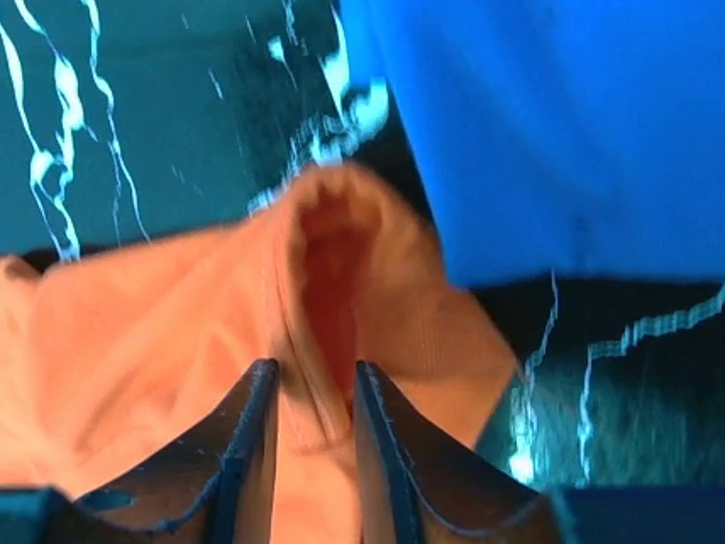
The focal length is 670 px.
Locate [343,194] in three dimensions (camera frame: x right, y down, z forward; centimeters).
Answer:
(-0.4, -1.6, 13.8)

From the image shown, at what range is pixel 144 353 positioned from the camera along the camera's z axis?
7.47 inches

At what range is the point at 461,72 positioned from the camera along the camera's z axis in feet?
0.360

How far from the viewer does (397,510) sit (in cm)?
8.2

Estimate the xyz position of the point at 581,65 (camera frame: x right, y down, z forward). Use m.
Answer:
(0.034, -0.032, 0.105)

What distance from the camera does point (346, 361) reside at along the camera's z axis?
0.150 meters

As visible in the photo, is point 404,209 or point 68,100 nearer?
point 404,209

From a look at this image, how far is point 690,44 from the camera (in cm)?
9.7

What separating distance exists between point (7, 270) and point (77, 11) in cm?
10.5

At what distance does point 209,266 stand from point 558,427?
0.303 feet

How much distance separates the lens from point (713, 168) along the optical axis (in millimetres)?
102

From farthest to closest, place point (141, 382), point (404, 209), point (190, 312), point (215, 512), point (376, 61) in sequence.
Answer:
point (141, 382) > point (190, 312) > point (404, 209) > point (376, 61) > point (215, 512)

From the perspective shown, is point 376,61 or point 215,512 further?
point 376,61

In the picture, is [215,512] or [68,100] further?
[68,100]

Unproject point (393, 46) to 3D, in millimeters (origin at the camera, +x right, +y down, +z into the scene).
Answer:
(5, -37, 110)

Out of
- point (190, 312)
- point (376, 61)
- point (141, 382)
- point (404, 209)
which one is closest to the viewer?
point (376, 61)

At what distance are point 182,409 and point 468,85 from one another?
11.9 centimetres

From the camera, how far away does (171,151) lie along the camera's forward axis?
0.608 feet

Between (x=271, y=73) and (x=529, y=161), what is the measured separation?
74 millimetres

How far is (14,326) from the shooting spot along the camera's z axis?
0.237 meters

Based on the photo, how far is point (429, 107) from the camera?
112 millimetres

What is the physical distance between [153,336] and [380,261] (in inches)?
3.13

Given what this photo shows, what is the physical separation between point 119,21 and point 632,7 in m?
0.137
